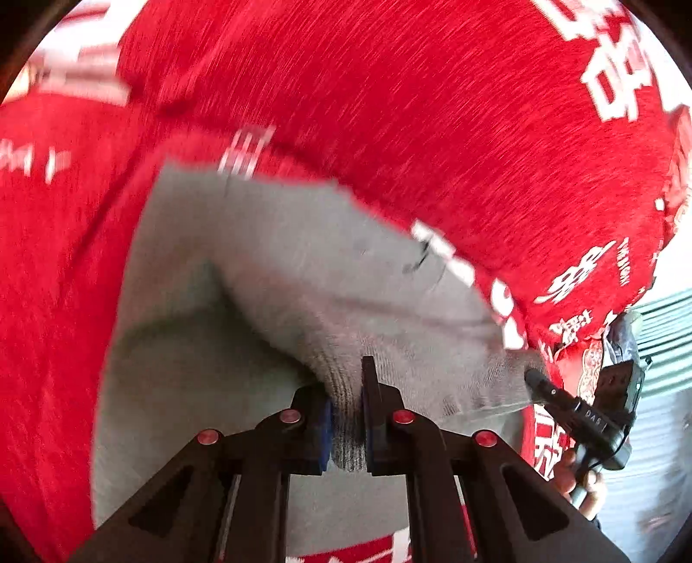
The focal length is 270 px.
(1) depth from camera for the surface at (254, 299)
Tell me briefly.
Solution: Close to 0.15m.
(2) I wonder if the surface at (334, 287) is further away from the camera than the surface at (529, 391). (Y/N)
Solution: N.
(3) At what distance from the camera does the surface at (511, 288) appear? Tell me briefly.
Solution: Approximately 0.44m.
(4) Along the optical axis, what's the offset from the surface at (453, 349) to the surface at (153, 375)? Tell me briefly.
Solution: Around -0.15m, I think.
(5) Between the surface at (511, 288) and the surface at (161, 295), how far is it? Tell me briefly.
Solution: About 0.52m, straight-line.
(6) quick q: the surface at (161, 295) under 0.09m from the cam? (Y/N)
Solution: N.
